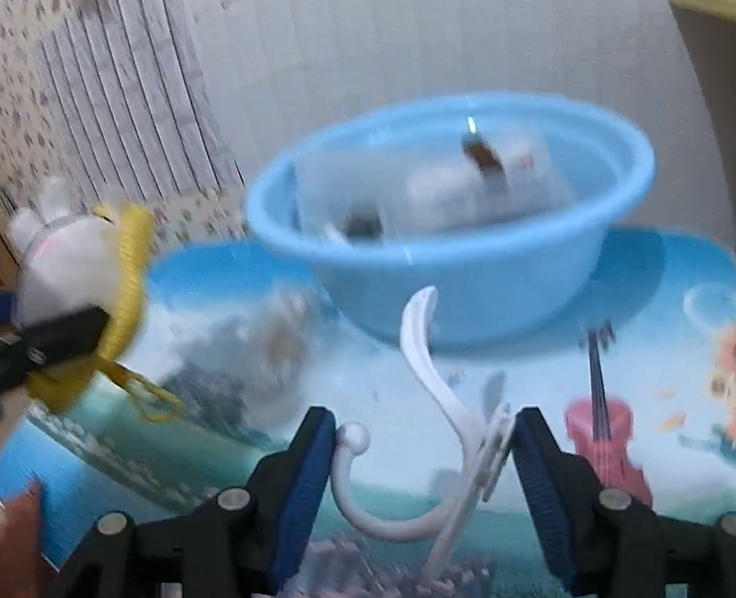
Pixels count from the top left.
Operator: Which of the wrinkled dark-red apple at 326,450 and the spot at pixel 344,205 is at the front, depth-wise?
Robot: I can't answer that: there isn't a wrinkled dark-red apple in the photo.
Operator: Find a blue basin and give the pixel.
Robot: 451,250
